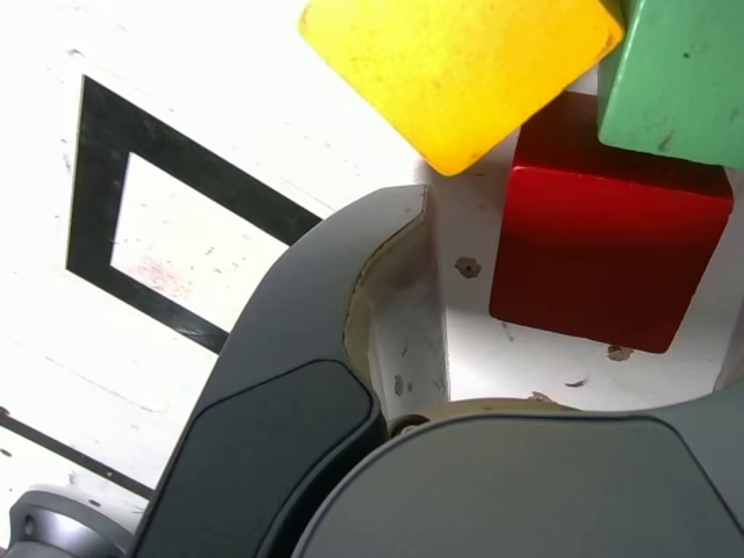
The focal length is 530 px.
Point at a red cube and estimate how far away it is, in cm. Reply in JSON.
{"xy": [611, 231], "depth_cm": 9.9}
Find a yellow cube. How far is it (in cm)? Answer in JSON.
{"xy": [456, 18], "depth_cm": 8.5}
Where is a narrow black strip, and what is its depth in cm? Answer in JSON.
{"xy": [22, 429], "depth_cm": 32.4}
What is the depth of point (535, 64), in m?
0.086
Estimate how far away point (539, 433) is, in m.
0.059
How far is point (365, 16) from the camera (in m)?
0.088
